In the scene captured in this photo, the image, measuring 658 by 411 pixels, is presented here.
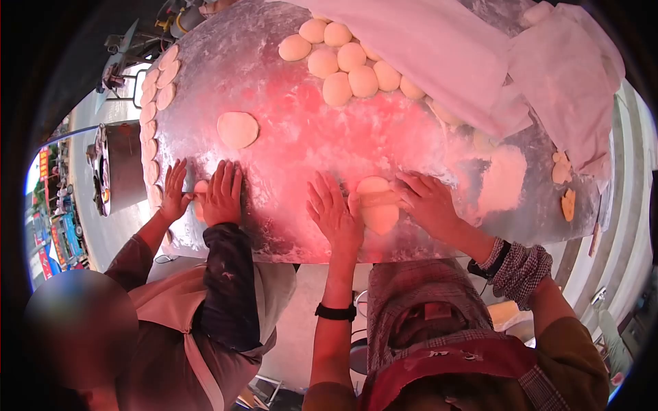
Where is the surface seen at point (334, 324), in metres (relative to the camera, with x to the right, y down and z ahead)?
(-0.023, 0.187, 0.336)

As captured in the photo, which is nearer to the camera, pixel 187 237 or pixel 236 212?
pixel 236 212

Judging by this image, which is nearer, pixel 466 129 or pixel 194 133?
pixel 466 129

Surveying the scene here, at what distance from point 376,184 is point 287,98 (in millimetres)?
272

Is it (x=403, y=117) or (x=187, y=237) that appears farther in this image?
(x=187, y=237)

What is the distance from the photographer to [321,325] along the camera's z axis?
339 mm

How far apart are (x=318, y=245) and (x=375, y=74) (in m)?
0.387

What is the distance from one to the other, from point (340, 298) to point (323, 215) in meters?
0.159

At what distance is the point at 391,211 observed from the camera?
1.374 ft

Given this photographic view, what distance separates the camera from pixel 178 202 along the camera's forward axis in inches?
17.25

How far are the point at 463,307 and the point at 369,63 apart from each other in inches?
22.78

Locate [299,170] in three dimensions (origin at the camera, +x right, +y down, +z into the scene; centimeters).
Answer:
(-10.4, -10.2, 43.6)

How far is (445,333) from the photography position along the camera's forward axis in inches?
14.03

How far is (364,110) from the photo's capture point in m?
0.380

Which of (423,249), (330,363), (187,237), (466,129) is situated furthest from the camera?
(187,237)

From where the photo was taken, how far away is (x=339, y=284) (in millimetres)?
359

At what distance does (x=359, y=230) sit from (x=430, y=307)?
269 millimetres

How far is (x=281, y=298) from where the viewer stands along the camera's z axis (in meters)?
0.708

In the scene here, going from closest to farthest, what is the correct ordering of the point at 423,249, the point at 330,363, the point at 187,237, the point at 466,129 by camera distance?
the point at 330,363
the point at 466,129
the point at 423,249
the point at 187,237

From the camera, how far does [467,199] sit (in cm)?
39.4

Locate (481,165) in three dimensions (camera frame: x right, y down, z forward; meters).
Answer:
(0.284, -0.112, 0.370)

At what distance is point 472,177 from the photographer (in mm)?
381

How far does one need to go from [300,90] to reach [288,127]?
0.087m
